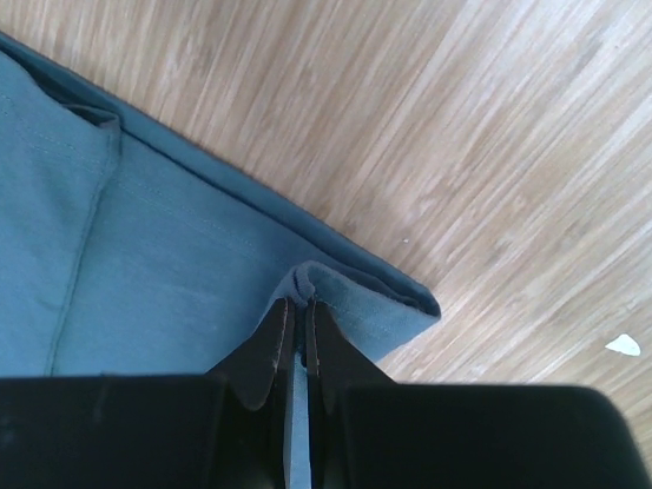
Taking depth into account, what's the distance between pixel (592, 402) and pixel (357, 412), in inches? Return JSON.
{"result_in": 0.7}
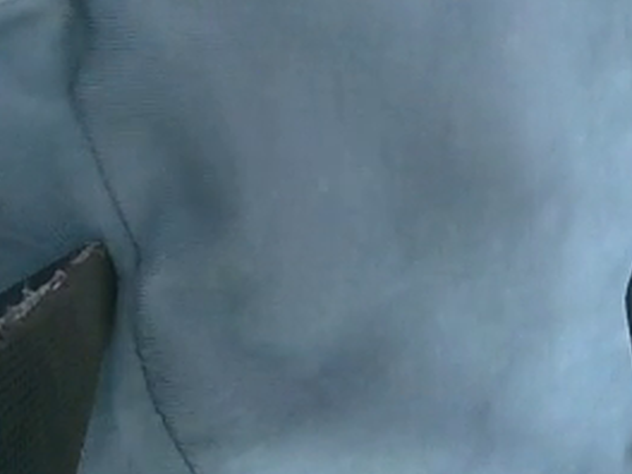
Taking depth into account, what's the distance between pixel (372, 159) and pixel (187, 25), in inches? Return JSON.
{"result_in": 1.6}
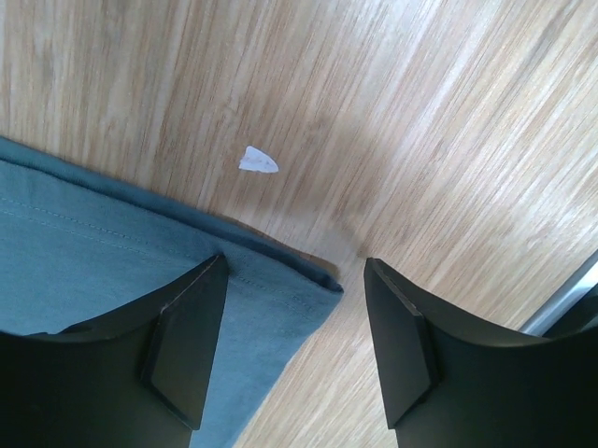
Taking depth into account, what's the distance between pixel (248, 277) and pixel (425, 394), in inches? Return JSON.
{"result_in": 3.6}
